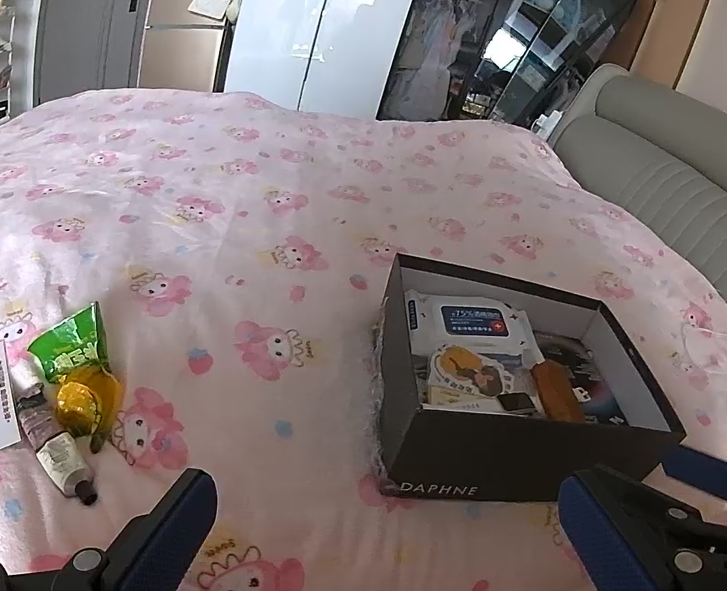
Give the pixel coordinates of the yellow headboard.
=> not in this picture
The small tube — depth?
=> roughly 24.0 centimetres
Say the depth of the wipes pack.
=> roughly 45.0 centimetres
